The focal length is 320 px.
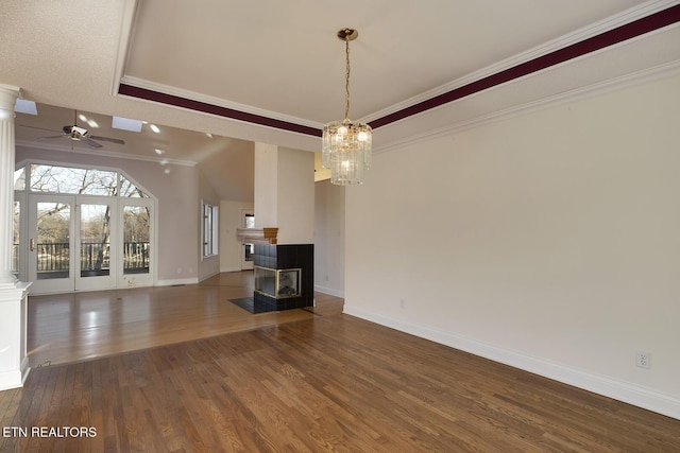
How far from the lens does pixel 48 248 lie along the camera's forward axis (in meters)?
6.75

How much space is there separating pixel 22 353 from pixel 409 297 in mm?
4138

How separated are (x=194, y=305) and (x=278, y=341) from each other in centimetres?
271

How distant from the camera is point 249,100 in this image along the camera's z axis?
360 centimetres

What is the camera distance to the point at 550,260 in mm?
3078

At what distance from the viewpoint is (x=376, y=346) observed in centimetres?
388

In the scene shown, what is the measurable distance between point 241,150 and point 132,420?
6.38 metres

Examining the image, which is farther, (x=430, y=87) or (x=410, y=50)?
(x=430, y=87)

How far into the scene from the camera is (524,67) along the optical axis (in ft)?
9.07

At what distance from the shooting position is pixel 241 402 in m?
2.58

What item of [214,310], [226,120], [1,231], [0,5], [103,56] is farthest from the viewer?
[214,310]

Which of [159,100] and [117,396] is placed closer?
[117,396]

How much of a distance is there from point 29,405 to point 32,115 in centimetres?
541

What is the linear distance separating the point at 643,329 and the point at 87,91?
5192 millimetres

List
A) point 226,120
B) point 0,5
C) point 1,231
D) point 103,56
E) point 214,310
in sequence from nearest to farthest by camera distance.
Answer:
point 0,5 < point 103,56 < point 1,231 < point 226,120 < point 214,310

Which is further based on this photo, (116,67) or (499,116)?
(499,116)

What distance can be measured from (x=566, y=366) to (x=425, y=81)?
2994mm

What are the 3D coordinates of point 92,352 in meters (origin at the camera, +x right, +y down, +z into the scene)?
(-2.75, 1.41, 3.59)

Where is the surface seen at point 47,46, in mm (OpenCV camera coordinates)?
(-2058, -1270, 2268)

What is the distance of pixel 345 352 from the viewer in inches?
145

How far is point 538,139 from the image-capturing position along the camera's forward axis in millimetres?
3184

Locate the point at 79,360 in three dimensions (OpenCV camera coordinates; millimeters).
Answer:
(-2732, 1402, 3379)

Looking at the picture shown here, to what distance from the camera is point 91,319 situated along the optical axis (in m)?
4.90
